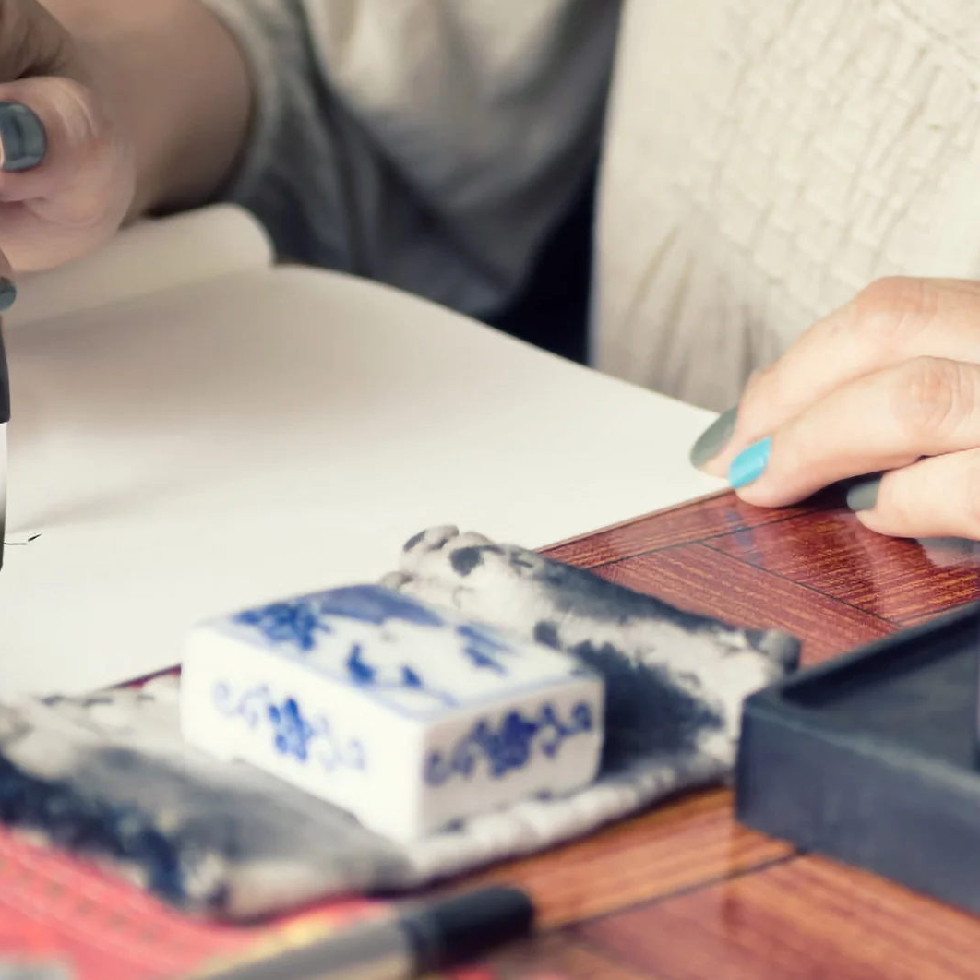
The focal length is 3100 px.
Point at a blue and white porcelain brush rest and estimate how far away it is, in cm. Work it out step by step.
Pixel: (393, 708)
Edges: (183, 672), (600, 740)
Size in pixels = √((600 − 183)² + (740 − 672)²) = 423 px
Actual size ≈ 7.3 cm
Depth = focal length × actual size ÷ size in pixels = 3100 × 7.3 ÷ 423 = 53.5 cm
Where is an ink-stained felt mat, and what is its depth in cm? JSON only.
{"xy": [300, 836], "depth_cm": 51.8}
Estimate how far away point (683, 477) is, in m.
0.716
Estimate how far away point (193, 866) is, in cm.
50.5
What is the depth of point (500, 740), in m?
0.531
